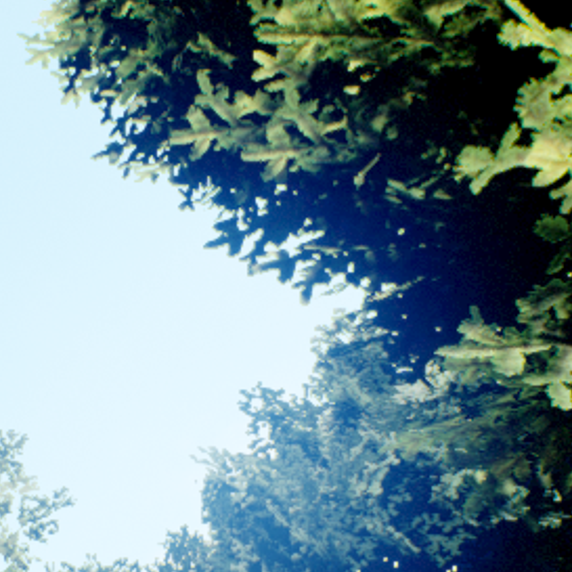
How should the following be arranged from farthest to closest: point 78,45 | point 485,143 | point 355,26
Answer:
1. point 78,45
2. point 485,143
3. point 355,26

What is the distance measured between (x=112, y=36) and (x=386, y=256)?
8547 mm

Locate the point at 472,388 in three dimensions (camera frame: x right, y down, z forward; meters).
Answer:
(8.64, 5.15, 33.92)

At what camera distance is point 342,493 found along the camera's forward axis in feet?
100

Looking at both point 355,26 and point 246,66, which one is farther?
point 246,66

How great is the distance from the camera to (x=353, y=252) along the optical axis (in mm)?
9519

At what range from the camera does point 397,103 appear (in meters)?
8.48

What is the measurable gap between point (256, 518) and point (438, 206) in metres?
31.3

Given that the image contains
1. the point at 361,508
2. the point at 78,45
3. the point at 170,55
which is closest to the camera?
the point at 170,55

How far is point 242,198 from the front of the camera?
407 inches

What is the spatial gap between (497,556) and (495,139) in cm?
3441

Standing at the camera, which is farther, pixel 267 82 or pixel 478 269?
pixel 267 82

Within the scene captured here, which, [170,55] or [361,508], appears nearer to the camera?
[170,55]

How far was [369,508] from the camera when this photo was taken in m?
30.6

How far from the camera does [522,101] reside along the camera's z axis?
22.0 ft

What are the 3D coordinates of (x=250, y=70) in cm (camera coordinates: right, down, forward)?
(-67, -329, 1147)

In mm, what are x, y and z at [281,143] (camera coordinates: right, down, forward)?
(-137, -1762, 9308)

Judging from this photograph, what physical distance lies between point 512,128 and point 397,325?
3503 millimetres

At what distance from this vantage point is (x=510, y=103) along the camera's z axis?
389 inches

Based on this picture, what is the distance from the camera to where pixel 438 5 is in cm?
849

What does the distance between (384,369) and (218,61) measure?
120ft

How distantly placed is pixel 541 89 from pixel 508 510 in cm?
2703

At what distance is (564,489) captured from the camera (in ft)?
24.8
